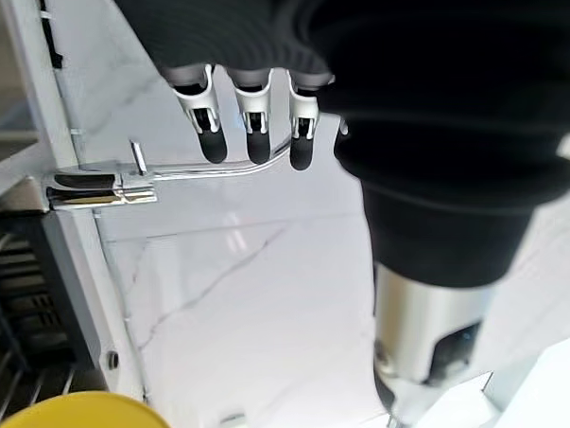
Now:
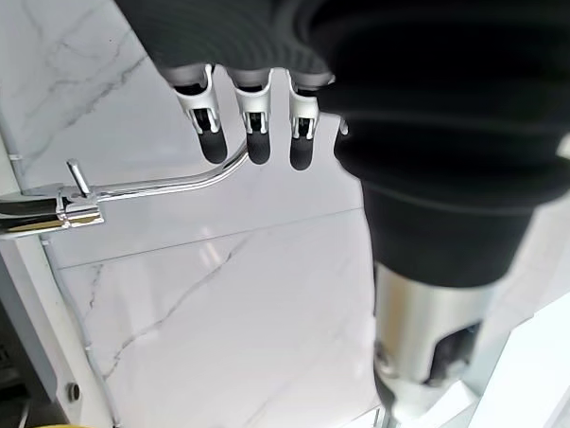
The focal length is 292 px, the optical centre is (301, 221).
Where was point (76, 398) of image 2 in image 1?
[115, 366]
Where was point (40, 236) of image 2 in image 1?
[93, 209]
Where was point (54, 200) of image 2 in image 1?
[111, 176]
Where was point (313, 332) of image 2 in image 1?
[338, 327]
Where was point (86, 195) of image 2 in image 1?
[143, 173]
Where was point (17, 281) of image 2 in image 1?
[72, 251]
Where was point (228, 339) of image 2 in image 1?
[256, 325]
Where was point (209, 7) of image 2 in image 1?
on the gripper
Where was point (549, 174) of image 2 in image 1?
on the gripper
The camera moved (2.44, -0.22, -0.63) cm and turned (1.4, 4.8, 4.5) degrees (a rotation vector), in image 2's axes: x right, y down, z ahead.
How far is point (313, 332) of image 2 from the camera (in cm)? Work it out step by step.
Match in image 1: (338, 327)
Lens distortion: small
With the camera's turn undone = (338, 327) rotated by (-1.4, -4.8, -4.5) degrees = (322, 332)
Parallax in x = 322 − 313 = 9 px, too small to triangulate
Depth ≈ 77.7 cm
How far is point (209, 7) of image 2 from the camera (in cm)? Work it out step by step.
Match in image 1: it moves with the camera, so can't triangulate
Depth ≈ 6.5 cm
